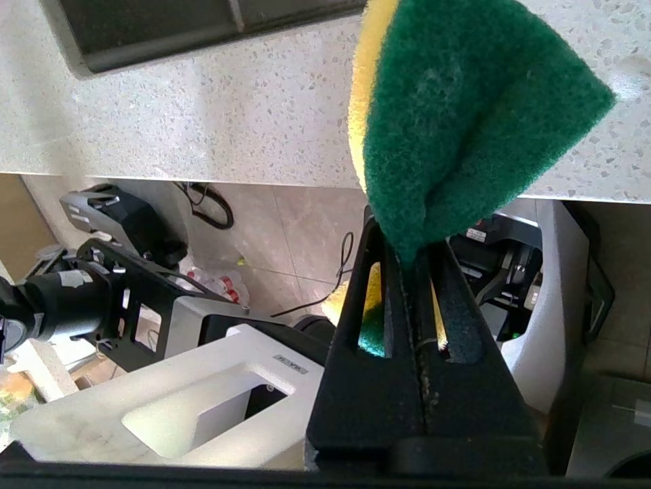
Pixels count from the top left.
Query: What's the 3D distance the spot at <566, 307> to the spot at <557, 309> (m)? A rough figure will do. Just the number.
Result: 0.02
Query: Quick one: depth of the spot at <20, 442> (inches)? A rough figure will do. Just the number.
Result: 11
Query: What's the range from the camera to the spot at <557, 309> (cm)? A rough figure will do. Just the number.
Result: 87
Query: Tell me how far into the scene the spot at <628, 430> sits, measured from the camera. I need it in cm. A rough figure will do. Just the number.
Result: 93
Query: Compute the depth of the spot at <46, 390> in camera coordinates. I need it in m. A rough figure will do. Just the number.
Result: 1.32
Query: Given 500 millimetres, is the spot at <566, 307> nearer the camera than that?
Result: no
